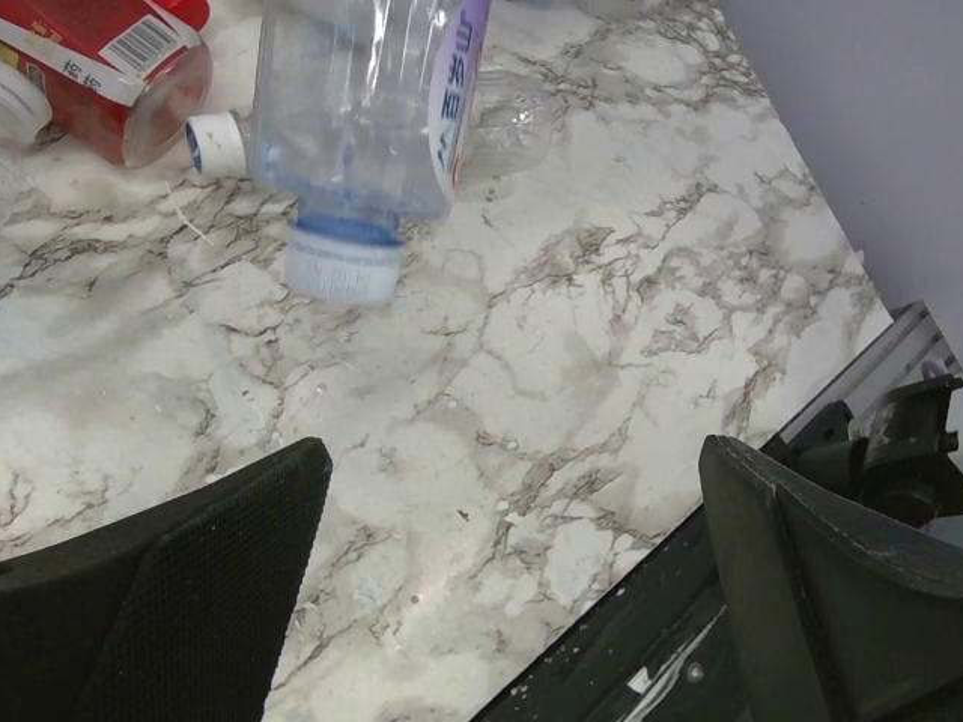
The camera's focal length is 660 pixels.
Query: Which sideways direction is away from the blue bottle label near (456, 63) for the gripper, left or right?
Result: Right
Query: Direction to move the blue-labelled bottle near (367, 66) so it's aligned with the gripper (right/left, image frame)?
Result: Right
